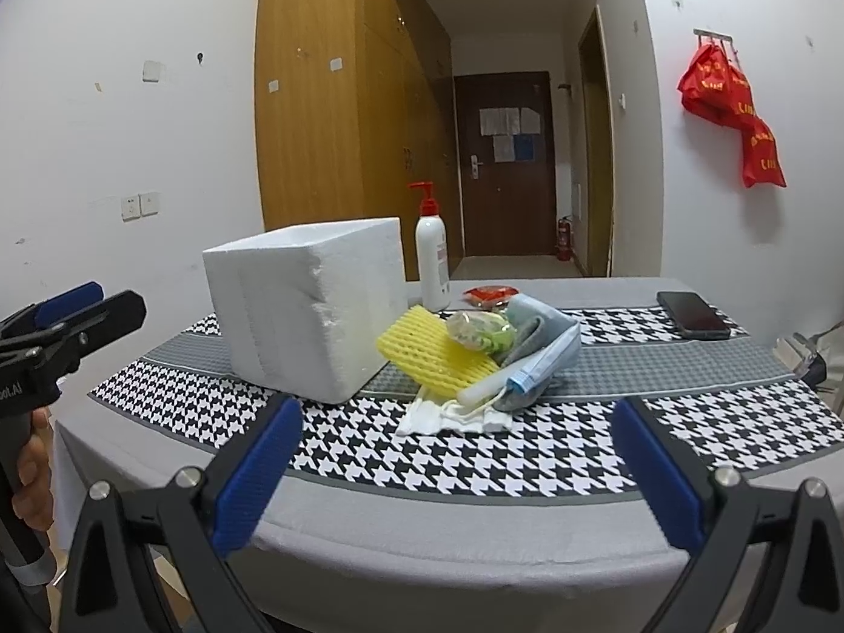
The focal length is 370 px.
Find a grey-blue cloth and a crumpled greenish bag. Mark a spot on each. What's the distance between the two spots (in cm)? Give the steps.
Grey-blue cloth: pixel (538, 322), depth ≈ 35.7 cm
Crumpled greenish bag: pixel (480, 331), depth ≈ 33.7 cm
Difference across the image ≈ 5.8 cm
Depth difference = 35.7 - 33.7 = 2.0 cm
Straight-line distance = sqrt(difference across the image^2 + depth difference^2) = sqrt(5.8^2 + 2.0^2) = 6.1 cm
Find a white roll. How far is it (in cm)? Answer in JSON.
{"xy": [486, 392], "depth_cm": 31.7}
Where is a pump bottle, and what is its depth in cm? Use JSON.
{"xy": [433, 259], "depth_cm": 55.6}
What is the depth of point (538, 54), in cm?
338.6
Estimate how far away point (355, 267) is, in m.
0.359
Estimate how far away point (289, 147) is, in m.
1.572
